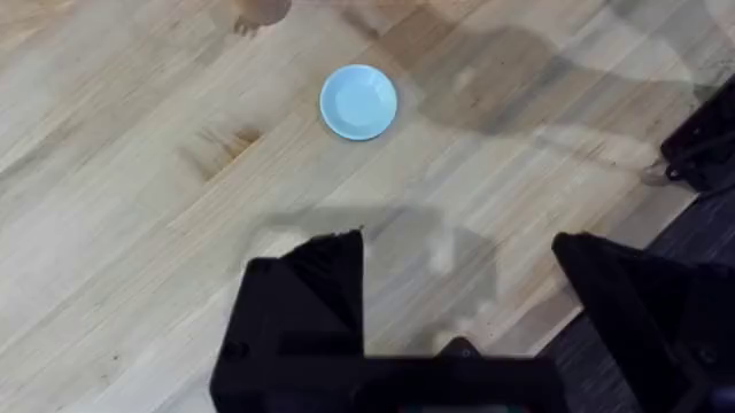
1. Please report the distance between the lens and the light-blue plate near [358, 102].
~0.435 meters.
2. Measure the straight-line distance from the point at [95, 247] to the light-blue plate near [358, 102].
~0.299 meters.
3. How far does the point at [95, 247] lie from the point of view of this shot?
~0.411 meters.
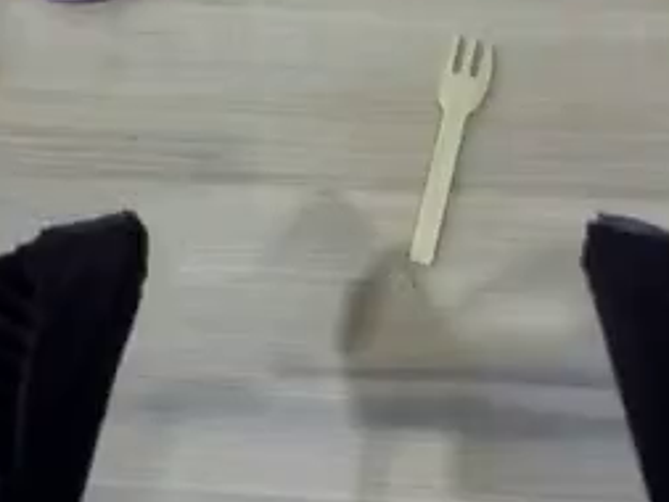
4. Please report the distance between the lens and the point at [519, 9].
~0.461 meters.
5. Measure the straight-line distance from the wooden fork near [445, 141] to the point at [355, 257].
~0.070 meters.
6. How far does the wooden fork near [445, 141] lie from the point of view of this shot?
~0.458 meters.
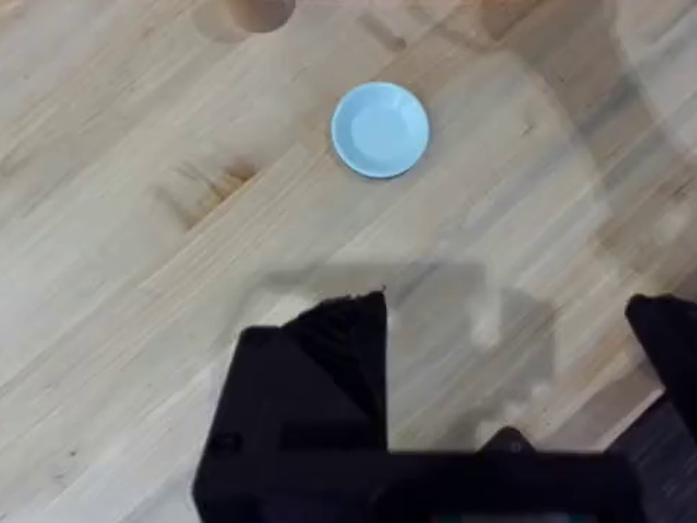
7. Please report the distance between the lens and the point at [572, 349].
~0.426 meters.
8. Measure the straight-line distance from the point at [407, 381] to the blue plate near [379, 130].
~0.206 meters.
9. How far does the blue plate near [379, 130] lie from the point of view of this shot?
~0.435 meters.
